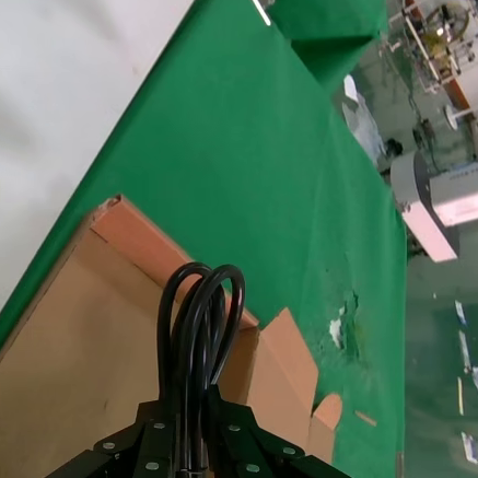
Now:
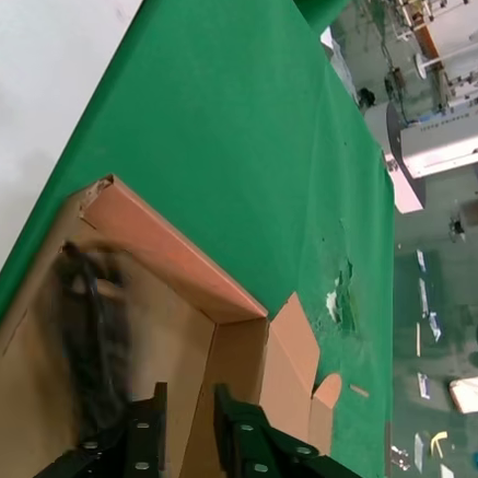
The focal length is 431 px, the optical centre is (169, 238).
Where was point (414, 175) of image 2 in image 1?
[445, 223]
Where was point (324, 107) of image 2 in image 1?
[329, 151]
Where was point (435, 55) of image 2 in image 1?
[466, 106]
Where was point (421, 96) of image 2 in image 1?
[454, 147]
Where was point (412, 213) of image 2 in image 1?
[446, 262]
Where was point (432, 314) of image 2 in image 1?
[475, 369]
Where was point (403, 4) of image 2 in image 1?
[429, 59]
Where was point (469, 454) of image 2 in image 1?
out of view
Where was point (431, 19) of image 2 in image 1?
[458, 72]
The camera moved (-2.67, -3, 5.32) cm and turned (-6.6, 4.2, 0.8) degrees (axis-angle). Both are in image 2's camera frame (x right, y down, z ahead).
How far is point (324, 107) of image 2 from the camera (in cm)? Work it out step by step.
Same point in image 1: (329, 151)
Lens distortion: small
Corrected for the turn = (329, 151) rotated by (6.6, -4.2, -0.8) degrees = (297, 99)
Shift in x = 297 - 324 = -27 px
Pixels from centre = 297 - 169 = 128 px
Depth = (focal length · move right - pixels from centre · move ahead) / shift = (431 · (-2.67) - 128 · 5.32) / (-27) = (-1150.77 - 680.96) / (-27) = -1831.73 / (-27) = 67.8 cm
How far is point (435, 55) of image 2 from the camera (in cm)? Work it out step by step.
Same point in image 1: (466, 106)
Lens distortion: small
Corrected for the turn = (466, 106) rotated by (6.6, -4.2, -0.8) degrees = (431, 53)
Shift in x = 431 - 435 = -4 px, too small to triangulate
Depth by eye ≈ 512.9 cm
